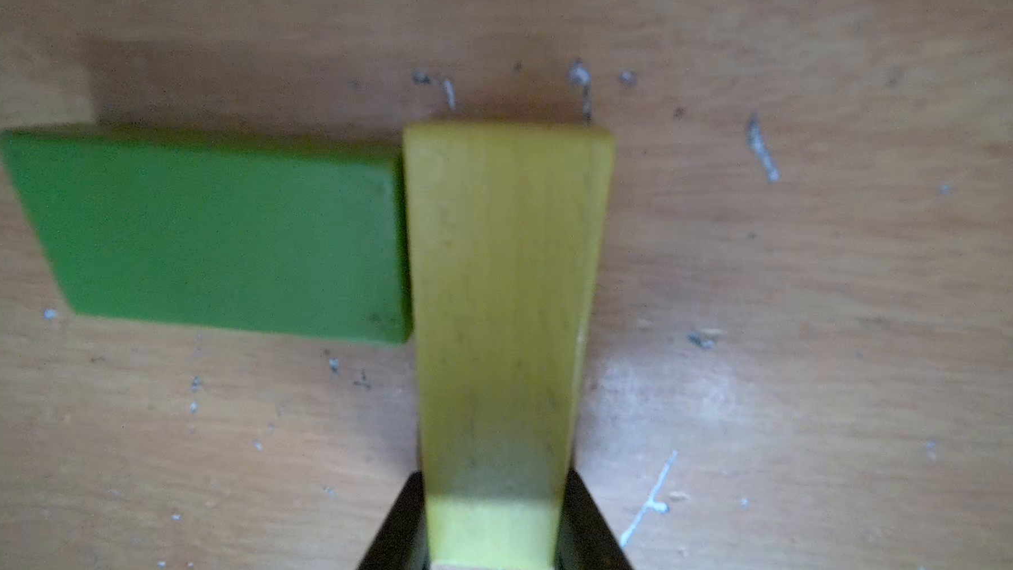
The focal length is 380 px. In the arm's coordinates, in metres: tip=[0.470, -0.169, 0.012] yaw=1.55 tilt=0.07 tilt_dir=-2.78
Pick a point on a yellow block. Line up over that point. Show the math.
Yellow block: at (483, 458)
Where the gripper would land: (487, 490)
Offset right in the image ≈ 0.000 m
Offset up in the image ≈ 0.024 m
Image right, in the arm's axes = (cos(yaw), sin(yaw)) = (cos(1.55), sin(1.55)) = (0.021, 1.000)
Image up, in the arm's axes = (-sin(yaw), cos(yaw)) = (-1.000, 0.021)
Move = offset right × image right + offset up × image up = 0.000 × (0.021, 1.000) + 0.024 × (-1.000, 0.021) = (-0.024, 0.001) m
Goal = tip + move = (0.470, -0.169) + (-0.024, 0.001) = (0.446, -0.168) m
Length of the move = √((-0.024)² + 0.001²) = 0.024 m
Lined up to begin with (within 0.02 m)? 0.024 ≥ 0.02, so no
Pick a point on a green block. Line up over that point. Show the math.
Green block: at (189, 227)
Where the gripper would land: (487, 490)
Offset right in the image ≈ -0.045 m
Offset up in the image ≈ 0.067 m
Image right, in the arm's axes = (cos(yaw), sin(yaw)) = (cos(1.55), sin(1.55)) = (0.021, 1.000)
Image up, in the arm's axes = (-sin(yaw), cos(yaw)) = (-1.000, 0.021)
Move = offset right × image right + offset up × image up = -0.045 × (0.021, 1.000) + 0.067 × (-1.000, 0.021) = (-0.068, -0.044) m
Goal = tip + move = (0.470, -0.169) + (-0.068, -0.044) = (0.402, -0.213) m
Length of the move = √((-0.068)² + (-0.044)²) = 0.081 m
Lined up to begin with (within 0.02 m)? 0.081 ≥ 0.02, so no
